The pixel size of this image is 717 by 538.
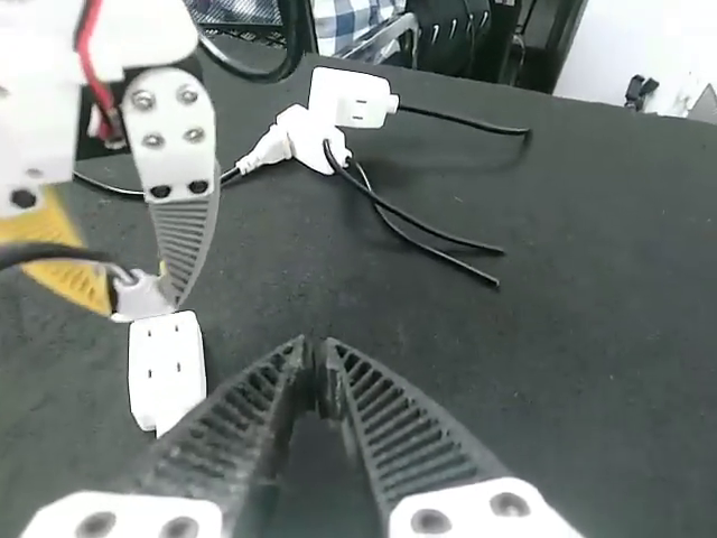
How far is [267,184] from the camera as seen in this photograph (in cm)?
31.6

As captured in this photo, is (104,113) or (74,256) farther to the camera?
(74,256)

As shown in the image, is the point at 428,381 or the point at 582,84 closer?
the point at 428,381

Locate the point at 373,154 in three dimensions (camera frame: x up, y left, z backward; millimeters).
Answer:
(72, -14, -333)

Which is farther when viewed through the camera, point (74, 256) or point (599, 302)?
point (599, 302)

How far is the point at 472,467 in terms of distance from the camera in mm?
87

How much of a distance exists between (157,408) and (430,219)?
175 mm

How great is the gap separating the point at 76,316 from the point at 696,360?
0.30 meters

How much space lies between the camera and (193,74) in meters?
0.12

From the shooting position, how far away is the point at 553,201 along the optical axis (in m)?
0.31

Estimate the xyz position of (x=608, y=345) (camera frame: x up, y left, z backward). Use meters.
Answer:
(-0.039, -0.123, -0.245)

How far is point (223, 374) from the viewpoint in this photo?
0.23 metres

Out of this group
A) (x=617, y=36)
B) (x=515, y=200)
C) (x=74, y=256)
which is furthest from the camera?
(x=617, y=36)

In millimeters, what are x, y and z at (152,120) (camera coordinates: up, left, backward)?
(34, 48, -122)

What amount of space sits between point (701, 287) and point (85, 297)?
28.7 cm

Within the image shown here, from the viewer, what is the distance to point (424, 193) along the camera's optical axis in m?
0.31

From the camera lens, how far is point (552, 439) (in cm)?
21.6

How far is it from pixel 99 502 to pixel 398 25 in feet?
2.67

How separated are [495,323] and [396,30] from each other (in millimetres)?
646

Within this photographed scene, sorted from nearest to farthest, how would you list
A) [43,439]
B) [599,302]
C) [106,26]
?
1. [106,26]
2. [43,439]
3. [599,302]

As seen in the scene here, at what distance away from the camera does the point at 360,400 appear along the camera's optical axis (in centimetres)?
10.7

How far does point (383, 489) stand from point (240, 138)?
0.30 metres

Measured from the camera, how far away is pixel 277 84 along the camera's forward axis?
385mm
